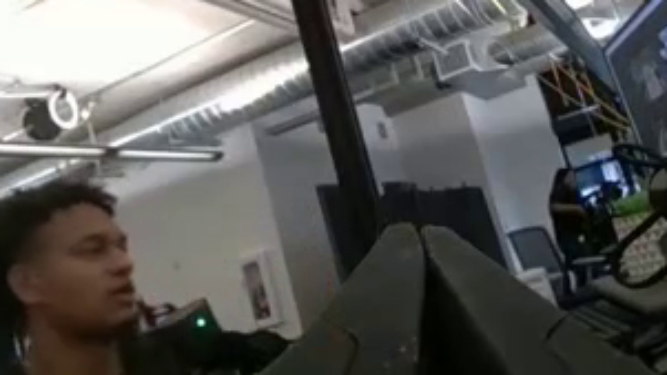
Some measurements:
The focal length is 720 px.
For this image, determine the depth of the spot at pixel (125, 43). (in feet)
12.9
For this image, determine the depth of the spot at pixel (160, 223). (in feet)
15.2
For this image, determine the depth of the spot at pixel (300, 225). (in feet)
14.9
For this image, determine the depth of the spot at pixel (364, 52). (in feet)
13.3
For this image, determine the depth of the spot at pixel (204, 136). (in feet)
15.0
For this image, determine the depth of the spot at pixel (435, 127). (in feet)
15.0
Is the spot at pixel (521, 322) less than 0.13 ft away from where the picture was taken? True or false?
False.
